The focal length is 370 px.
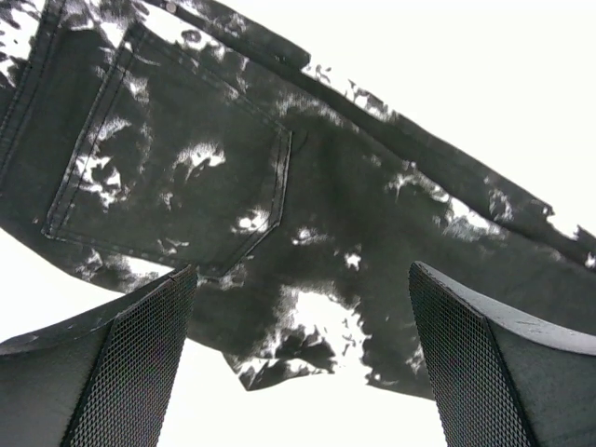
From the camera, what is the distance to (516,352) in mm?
73

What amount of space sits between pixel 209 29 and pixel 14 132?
15.1 centimetres

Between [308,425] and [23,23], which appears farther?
[308,425]

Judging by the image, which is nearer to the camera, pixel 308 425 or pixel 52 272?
pixel 52 272

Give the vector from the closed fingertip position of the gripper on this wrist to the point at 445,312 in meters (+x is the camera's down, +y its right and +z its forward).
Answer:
(0.008, 0.045, -0.039)

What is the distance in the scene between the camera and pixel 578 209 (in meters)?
0.373

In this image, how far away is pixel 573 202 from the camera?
37.1 cm

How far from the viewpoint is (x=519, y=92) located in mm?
339

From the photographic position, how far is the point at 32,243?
0.258 meters

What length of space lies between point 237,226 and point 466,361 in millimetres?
224

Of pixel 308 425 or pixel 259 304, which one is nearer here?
pixel 259 304

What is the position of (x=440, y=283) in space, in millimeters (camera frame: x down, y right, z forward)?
(19, 44, 116)

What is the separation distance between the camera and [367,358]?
317 mm

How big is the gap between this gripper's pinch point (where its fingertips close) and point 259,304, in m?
0.160

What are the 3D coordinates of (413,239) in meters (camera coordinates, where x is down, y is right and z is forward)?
(0.013, 0.099, 0.329)

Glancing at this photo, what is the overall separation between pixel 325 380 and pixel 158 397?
0.267 meters

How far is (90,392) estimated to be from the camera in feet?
0.253

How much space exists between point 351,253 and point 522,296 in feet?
0.621

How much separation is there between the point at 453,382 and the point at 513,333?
0.036 metres

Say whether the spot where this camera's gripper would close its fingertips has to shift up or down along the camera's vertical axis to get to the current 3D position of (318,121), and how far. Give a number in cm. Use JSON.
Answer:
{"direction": "up", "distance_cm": 9.7}

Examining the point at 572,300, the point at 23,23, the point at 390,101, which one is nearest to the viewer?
the point at 23,23

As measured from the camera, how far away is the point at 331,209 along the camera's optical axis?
12.24 inches

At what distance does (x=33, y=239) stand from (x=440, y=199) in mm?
317

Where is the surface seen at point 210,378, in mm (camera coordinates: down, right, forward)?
(137, -83, 325)

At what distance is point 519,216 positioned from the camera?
0.360 meters

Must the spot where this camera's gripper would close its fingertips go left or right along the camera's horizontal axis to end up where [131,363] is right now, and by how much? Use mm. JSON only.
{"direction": "left", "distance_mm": 43}

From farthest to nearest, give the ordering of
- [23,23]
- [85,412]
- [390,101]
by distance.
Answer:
1. [390,101]
2. [23,23]
3. [85,412]
